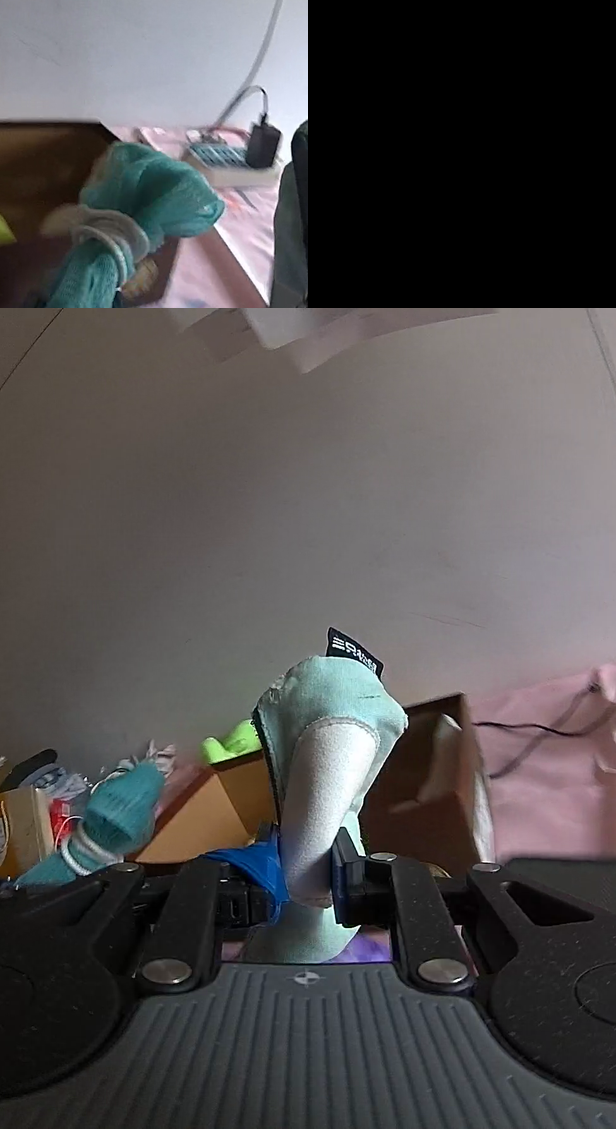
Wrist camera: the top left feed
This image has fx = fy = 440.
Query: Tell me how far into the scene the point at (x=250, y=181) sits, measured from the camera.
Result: 26.7 in
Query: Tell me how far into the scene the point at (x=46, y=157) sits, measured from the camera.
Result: 19.6 in
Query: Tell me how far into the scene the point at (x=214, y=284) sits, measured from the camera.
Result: 17.7 in
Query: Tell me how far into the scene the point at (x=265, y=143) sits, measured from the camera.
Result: 25.9 in
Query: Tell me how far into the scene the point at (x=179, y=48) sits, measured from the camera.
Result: 31.4 in
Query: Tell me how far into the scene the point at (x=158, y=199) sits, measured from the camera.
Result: 5.7 in
